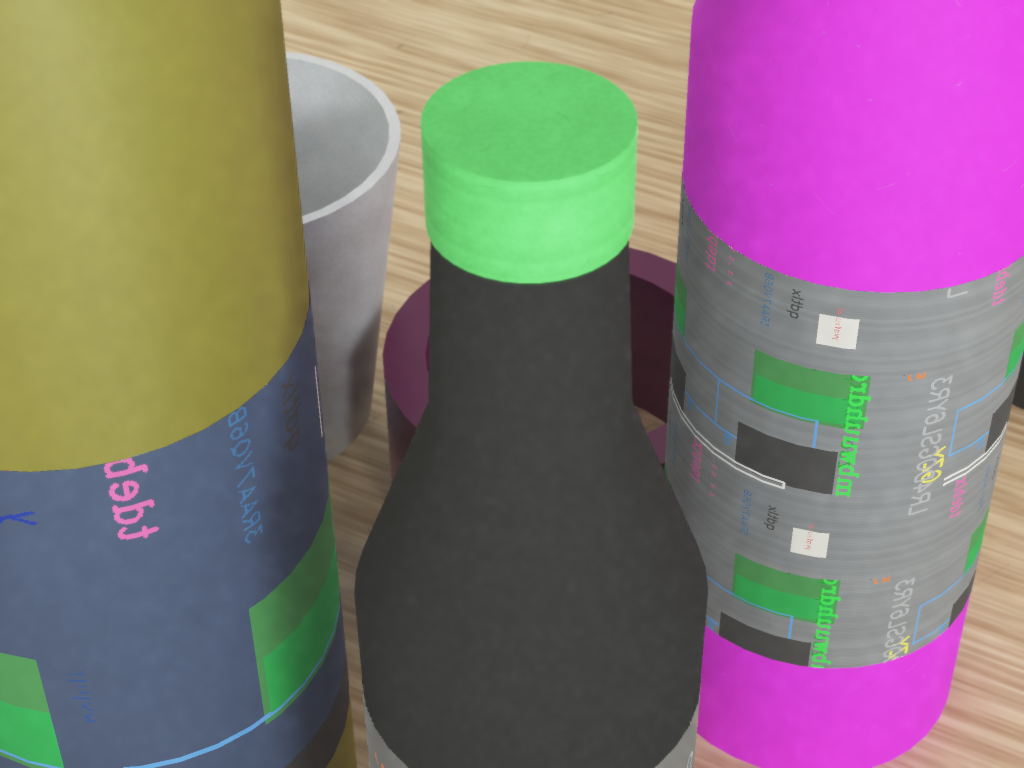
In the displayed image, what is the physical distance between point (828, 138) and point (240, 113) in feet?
0.359

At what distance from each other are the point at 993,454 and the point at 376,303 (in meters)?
0.185

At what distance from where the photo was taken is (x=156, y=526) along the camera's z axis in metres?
0.342

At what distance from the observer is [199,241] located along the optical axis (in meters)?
0.312

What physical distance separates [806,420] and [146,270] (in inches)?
5.88

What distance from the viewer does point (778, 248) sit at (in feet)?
1.220

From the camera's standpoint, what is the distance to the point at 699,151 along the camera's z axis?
1.247 ft

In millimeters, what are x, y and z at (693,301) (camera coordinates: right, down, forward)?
(38, -17, 403)

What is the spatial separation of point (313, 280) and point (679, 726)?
0.206 meters

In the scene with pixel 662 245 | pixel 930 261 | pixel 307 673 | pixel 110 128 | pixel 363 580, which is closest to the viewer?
pixel 110 128

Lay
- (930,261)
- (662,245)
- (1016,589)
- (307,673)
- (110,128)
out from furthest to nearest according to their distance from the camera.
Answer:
(662,245) → (1016,589) → (307,673) → (930,261) → (110,128)

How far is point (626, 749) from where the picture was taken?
317 millimetres

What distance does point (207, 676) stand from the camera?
0.372 m

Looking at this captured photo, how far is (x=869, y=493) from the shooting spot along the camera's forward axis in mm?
405

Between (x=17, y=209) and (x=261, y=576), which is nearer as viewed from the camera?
(x=17, y=209)

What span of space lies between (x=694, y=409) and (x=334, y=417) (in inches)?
6.03

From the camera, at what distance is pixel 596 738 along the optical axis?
31.1cm

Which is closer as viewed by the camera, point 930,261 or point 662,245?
point 930,261

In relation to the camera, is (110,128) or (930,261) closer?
(110,128)

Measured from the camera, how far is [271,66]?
316mm

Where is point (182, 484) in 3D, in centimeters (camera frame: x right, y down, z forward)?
(-5.8, 1.8, 33.9)

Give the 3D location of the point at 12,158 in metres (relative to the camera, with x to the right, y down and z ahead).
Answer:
(-0.074, -0.033, 0.286)

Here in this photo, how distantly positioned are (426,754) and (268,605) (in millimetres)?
66
